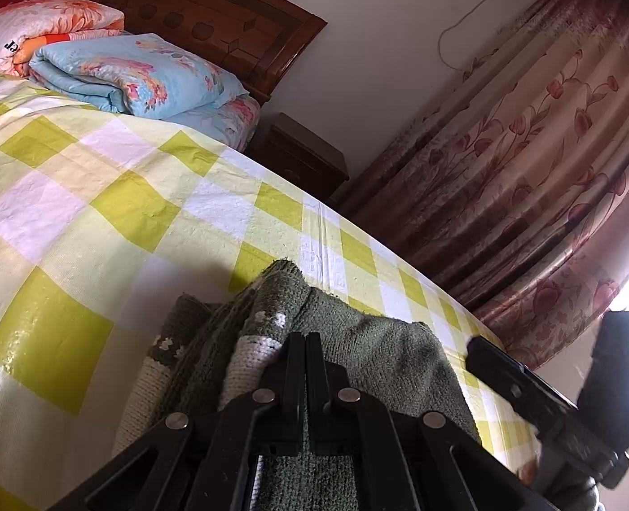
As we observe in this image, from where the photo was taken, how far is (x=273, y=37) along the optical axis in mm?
1108

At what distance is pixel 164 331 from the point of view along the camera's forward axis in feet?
0.362

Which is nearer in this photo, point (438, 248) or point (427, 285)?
point (427, 285)

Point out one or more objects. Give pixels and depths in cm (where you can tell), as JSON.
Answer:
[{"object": "green knitted garment", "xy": [371, 348]}, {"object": "checked bedspread", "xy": [83, 204], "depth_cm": 12.6}]

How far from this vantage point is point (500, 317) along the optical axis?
25.23 inches

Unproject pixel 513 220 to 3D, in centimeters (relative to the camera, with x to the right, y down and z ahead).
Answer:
(57.2, -10.6, 63.8)

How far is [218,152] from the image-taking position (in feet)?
0.938

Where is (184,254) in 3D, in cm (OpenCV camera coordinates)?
(-8.8, -0.1, 17.2)

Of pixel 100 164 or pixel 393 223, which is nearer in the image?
pixel 100 164

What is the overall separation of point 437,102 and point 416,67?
255 millimetres

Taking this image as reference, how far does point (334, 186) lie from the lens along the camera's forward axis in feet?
4.626

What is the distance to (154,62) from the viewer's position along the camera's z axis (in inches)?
21.54

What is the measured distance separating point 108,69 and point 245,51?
3.269 feet

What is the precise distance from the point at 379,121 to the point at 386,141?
13.7 cm

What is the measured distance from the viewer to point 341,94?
1.407m

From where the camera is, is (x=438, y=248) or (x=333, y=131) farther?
(x=333, y=131)

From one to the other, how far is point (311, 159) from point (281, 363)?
1.321 meters

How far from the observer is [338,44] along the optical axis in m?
1.209
